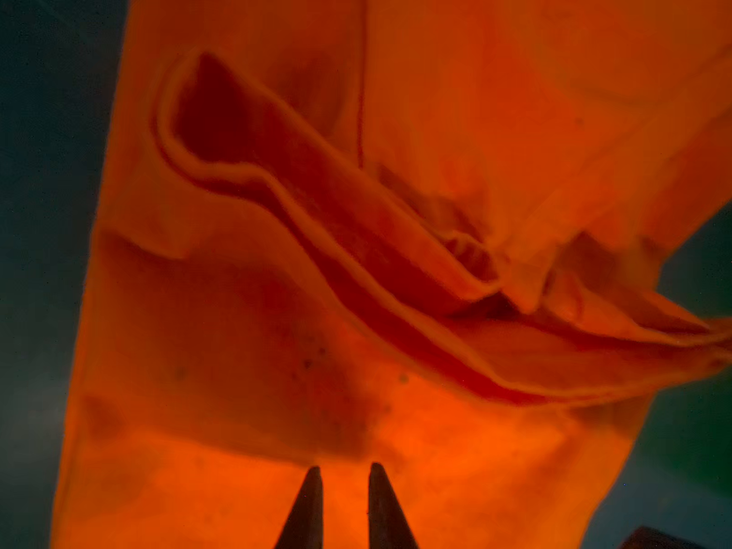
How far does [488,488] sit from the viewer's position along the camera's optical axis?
134 millimetres

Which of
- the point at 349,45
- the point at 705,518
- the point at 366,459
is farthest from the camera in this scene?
the point at 705,518

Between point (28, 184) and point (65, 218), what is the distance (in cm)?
1.0

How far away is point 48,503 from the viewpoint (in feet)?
0.29

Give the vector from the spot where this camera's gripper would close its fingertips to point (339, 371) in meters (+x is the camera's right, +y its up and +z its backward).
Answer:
(-0.003, 0.021, -0.014)

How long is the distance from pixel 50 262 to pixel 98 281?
0.041 feet

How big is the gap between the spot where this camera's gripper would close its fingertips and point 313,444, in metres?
0.02

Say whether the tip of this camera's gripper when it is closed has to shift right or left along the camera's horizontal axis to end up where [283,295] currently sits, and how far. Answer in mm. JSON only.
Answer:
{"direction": "left", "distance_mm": 19}

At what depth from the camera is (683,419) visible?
220mm

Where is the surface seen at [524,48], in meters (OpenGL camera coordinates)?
(0.049, 0.065, -0.099)

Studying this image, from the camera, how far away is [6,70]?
0.07 m

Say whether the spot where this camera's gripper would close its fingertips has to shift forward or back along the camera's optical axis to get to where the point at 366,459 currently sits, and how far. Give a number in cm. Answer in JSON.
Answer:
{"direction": "forward", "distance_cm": 2.1}

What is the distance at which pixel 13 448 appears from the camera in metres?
0.08

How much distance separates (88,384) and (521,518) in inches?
6.88

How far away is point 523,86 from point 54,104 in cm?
13.2

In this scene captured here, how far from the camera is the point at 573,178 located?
119 millimetres

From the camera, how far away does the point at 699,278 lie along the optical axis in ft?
0.60

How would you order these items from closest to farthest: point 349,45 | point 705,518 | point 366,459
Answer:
point 349,45
point 366,459
point 705,518

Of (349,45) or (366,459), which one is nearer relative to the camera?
(349,45)

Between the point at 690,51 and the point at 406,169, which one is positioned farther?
the point at 690,51

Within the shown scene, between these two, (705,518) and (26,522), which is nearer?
(26,522)

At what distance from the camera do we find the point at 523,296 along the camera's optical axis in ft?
0.36

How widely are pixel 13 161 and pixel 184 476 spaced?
0.10m

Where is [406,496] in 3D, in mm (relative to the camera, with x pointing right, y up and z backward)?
(16, -82, -122)

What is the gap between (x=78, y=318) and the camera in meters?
0.08

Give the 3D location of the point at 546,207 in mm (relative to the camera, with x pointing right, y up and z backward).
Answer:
(65, 23, -117)

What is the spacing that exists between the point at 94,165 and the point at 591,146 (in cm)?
16.0
